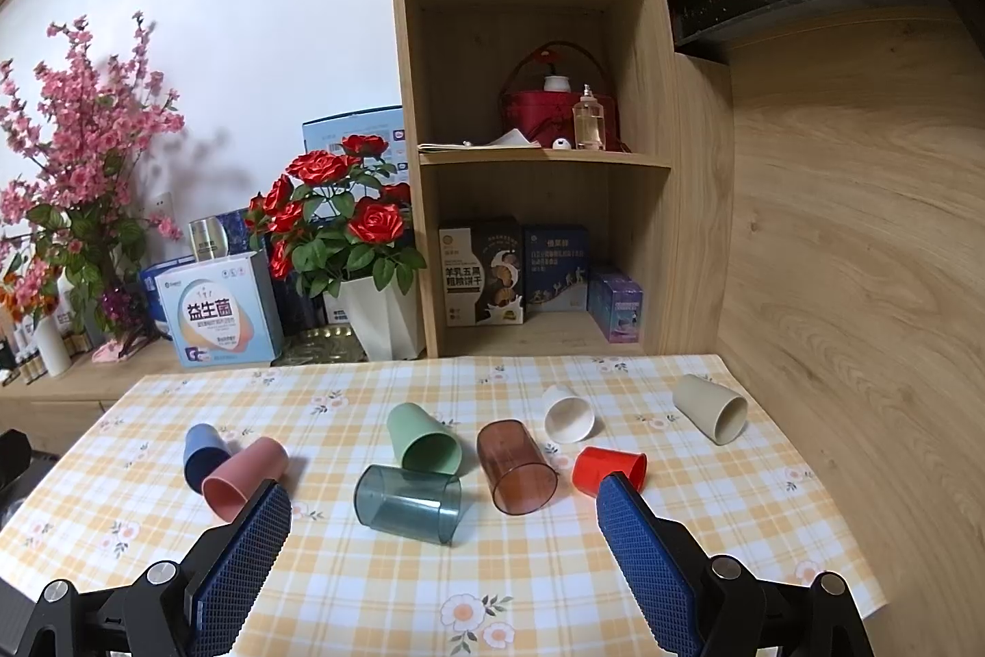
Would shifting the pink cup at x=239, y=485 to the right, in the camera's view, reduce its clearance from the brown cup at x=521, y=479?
Yes
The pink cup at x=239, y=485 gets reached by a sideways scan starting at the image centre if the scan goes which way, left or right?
Left
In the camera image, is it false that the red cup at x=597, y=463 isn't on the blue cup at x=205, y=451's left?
No
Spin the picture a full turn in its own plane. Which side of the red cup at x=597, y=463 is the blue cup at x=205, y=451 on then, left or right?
Left
